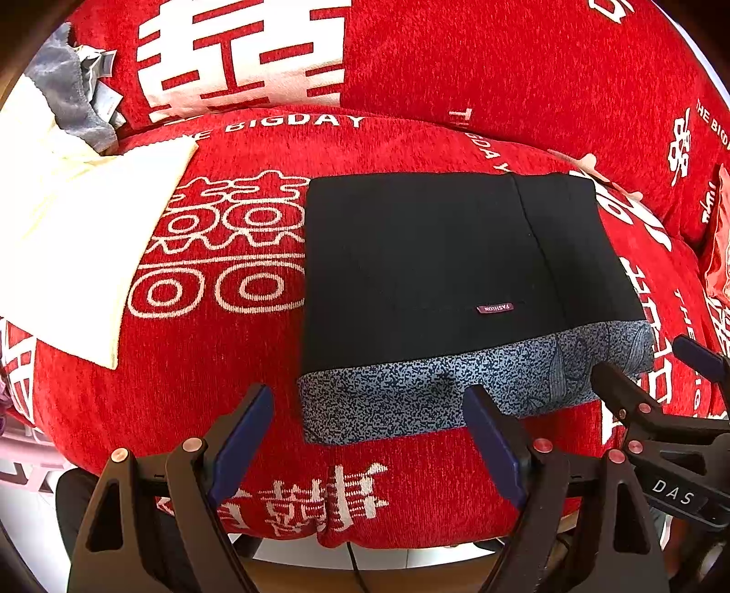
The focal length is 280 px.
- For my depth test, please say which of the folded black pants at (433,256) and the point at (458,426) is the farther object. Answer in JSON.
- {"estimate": "folded black pants at (433,256)"}
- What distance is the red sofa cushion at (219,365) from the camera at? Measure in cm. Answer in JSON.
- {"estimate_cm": 18.0}
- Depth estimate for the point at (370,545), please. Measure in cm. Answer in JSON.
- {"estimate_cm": 18.3}
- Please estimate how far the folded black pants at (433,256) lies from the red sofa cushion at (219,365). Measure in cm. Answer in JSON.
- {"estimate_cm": 16.5}
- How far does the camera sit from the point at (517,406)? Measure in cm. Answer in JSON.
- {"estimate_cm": 13.0}
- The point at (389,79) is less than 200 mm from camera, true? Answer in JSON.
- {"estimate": false}
